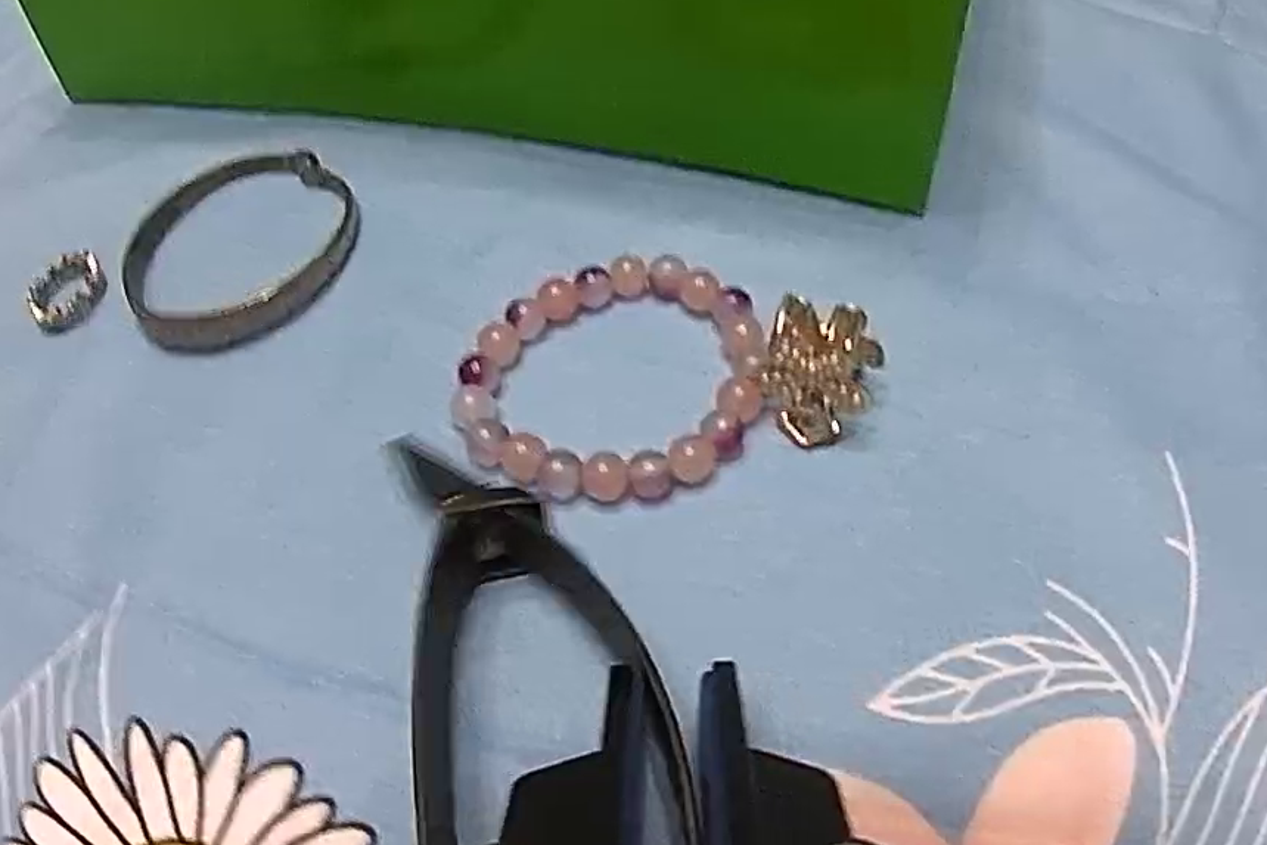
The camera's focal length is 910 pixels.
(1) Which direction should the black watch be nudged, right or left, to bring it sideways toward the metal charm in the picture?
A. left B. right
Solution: B. right
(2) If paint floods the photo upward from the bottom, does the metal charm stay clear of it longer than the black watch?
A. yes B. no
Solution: A. yes
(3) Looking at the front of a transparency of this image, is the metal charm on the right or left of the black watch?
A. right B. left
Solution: A. right
